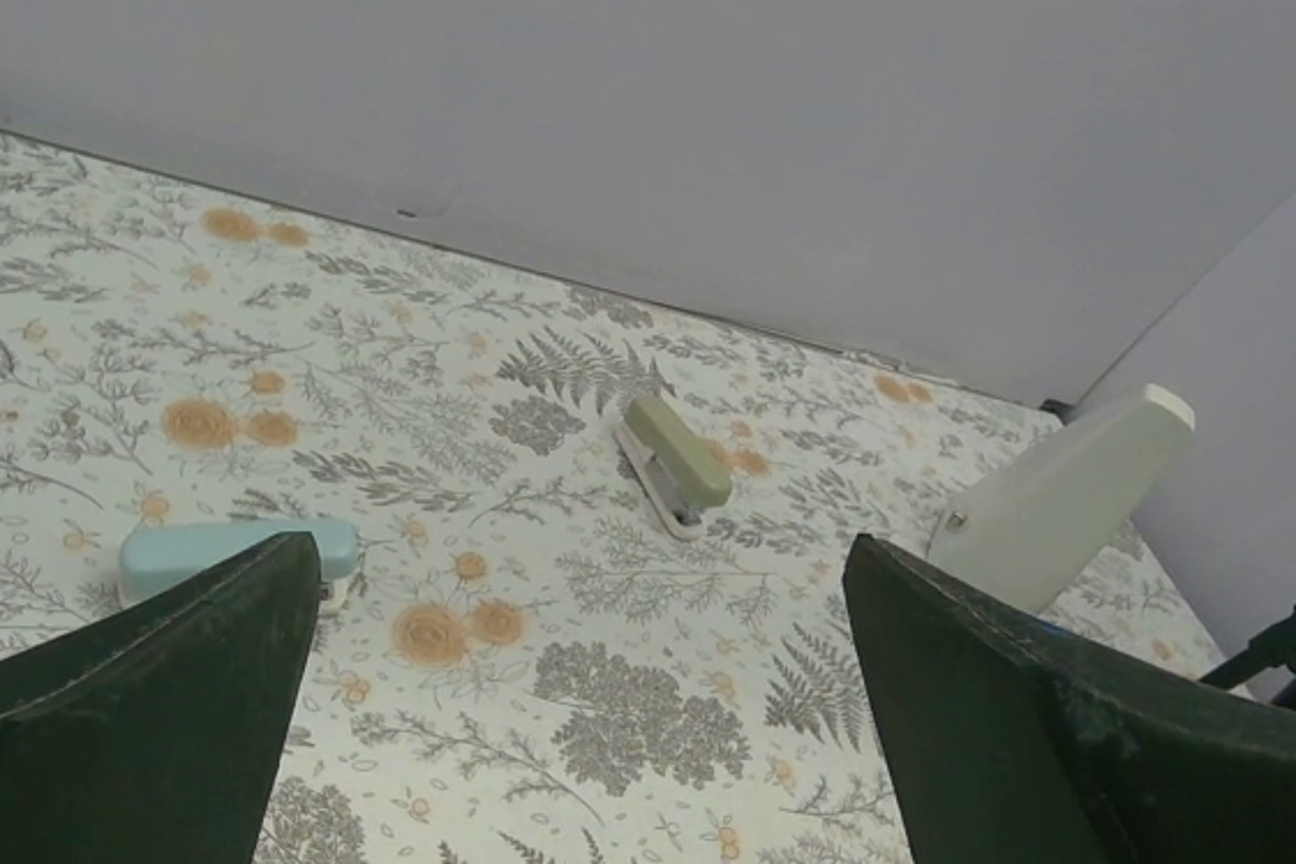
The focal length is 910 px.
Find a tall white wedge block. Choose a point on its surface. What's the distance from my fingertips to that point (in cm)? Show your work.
Where the fingertips would meet: pixel (583, 557), depth: about 14.9 cm
Tall white wedge block: pixel (1022, 530), depth: about 65.8 cm
Ahead = object depth - fingertip depth = 65.8 - 14.9 = 50.9 cm
Right of the fingertips: about 31.6 cm
Down from the fingertips: about 4.2 cm
Straight-line distance = sqrt(ahead^2 + right^2 + down^2) = sqrt(50.9^2 + 31.6^2 + 4.2^2) = 60.1 cm
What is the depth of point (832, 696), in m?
0.567
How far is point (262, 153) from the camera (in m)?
0.695
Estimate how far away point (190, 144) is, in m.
0.680
